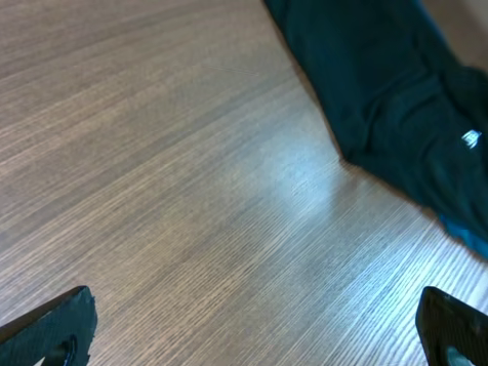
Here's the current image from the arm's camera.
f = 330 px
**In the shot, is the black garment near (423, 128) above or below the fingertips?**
In the shot, the black garment near (423, 128) is above the fingertips.

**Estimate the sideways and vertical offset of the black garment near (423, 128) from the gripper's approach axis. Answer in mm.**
Shift 229 mm right and 60 mm down.

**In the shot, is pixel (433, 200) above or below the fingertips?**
In the shot, pixel (433, 200) is above the fingertips.

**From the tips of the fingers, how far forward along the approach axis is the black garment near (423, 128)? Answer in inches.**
About 14.9 in along the axis.

